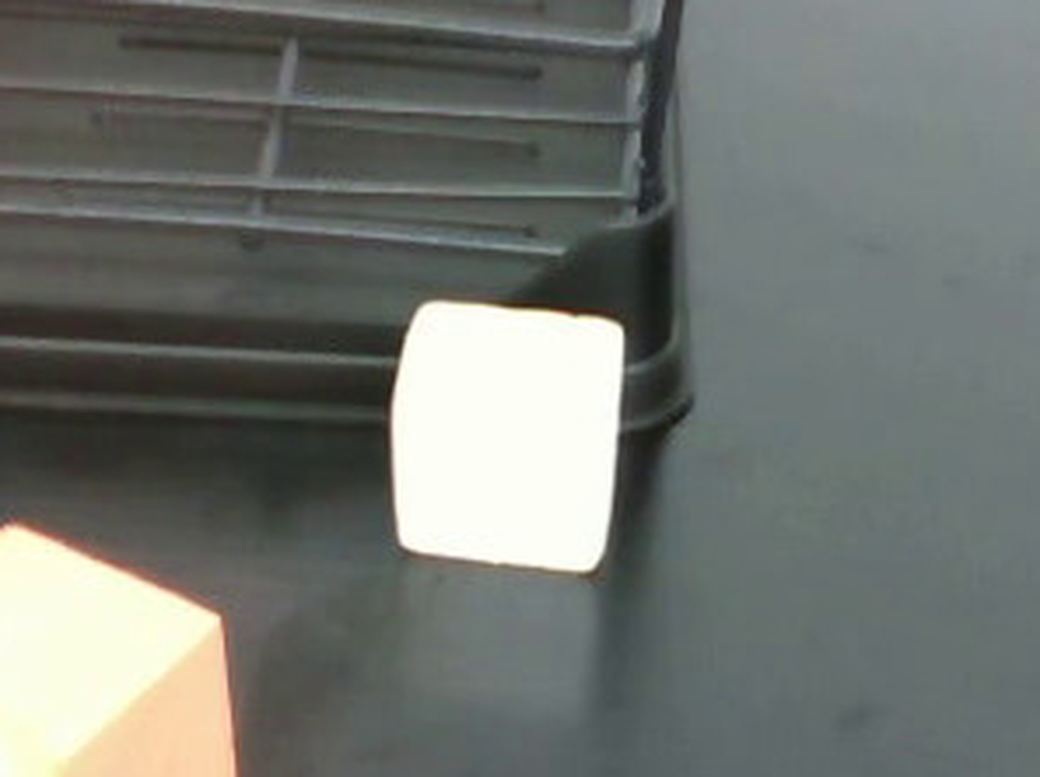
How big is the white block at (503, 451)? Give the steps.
Physical size ≈ 4.2 cm
Opposite edges: (493, 562), (516, 311)
Size in the image = √((516 − 493)² + (562 − 311)²) = 252 px
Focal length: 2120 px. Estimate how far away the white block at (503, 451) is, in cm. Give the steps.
Distance = focal length × physical size / size in the image = 2120 × 4.2 / 252 = 35.3 cm
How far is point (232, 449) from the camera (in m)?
0.368
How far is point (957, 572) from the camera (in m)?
0.369
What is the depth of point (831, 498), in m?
0.379
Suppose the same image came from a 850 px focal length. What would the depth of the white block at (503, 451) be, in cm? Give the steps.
Distance = focal length × physical size / size in the image = 850 × 4.2 / 252 = 14.2 cm
